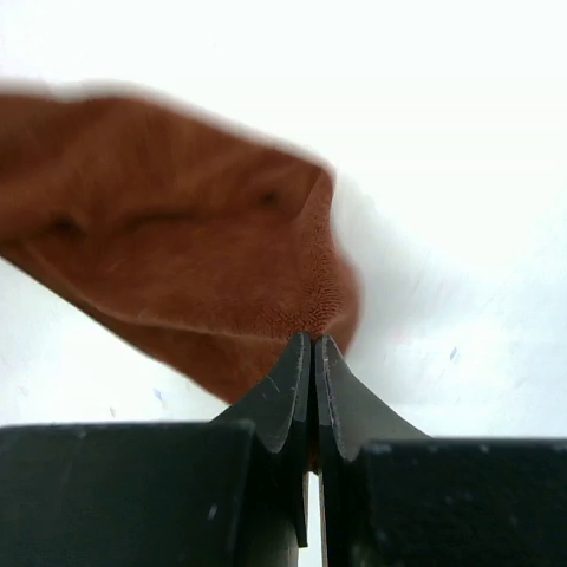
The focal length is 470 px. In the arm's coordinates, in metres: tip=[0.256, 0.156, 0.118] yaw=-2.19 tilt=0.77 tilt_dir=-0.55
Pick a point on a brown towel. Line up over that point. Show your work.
Brown towel: at (183, 230)
Where the gripper would land: (326, 308)
Gap right in the picture ≈ -0.079 m
Gap up in the picture ≈ 0.039 m
Picture right, in the arm's axes = (cos(yaw), sin(yaw)) = (cos(-2.19), sin(-2.19)) = (-0.580, -0.814)
Picture up, in the arm's axes = (-sin(yaw), cos(yaw)) = (0.814, -0.580)
Move = gap right · picture right + gap up · picture up = -0.079 · (-0.580, -0.814) + 0.039 · (0.814, -0.580) = (0.078, 0.042) m
Goal = tip + move = (0.256, 0.156) + (0.078, 0.042) = (0.334, 0.198) m
Distance to move = √(0.078² + 0.042²) = 0.089 m
Lined up before the move (within 0.02 m)? 0.089 ≥ 0.02, so no
